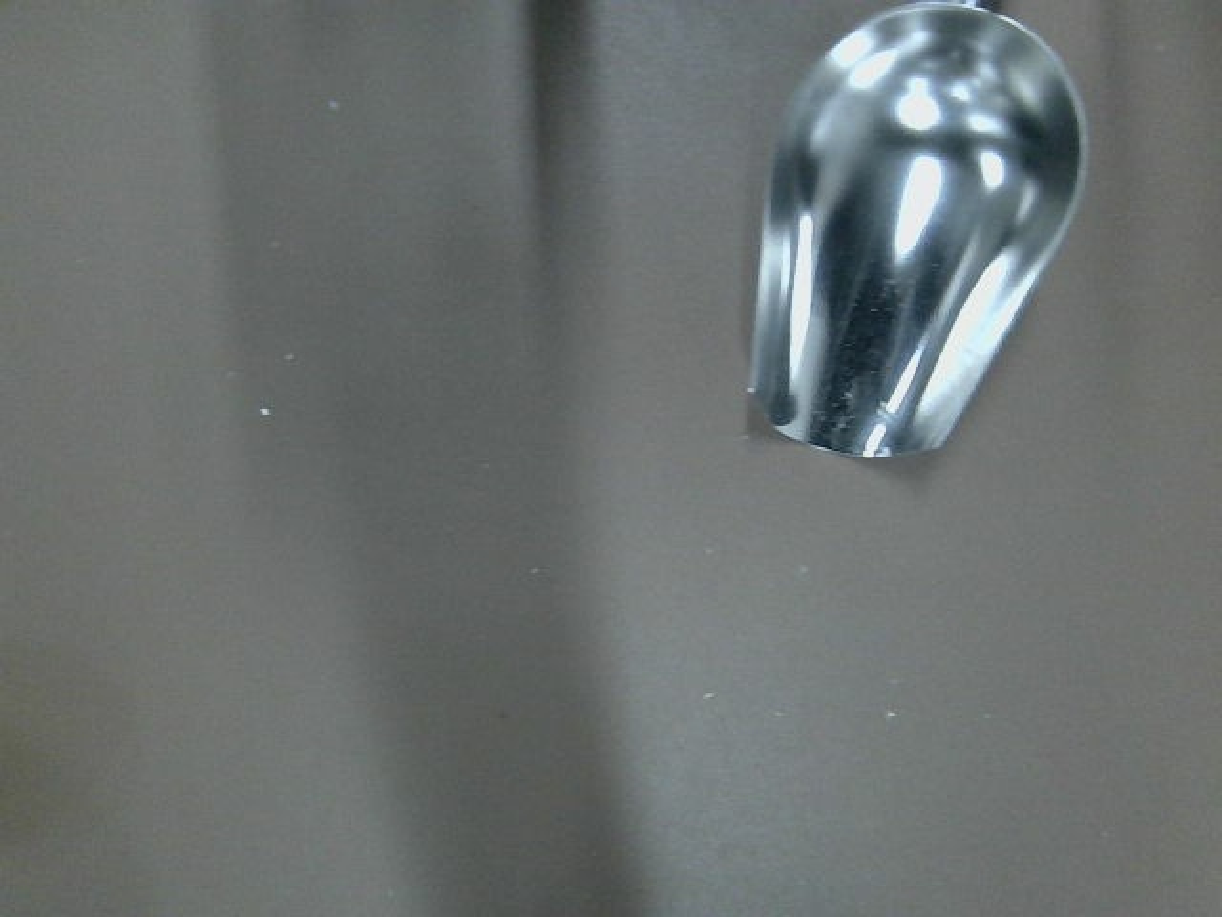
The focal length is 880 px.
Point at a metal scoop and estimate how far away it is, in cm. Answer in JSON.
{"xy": [930, 153], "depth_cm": 28.9}
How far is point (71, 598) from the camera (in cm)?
34.7
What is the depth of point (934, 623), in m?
0.329
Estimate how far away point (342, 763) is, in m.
0.346
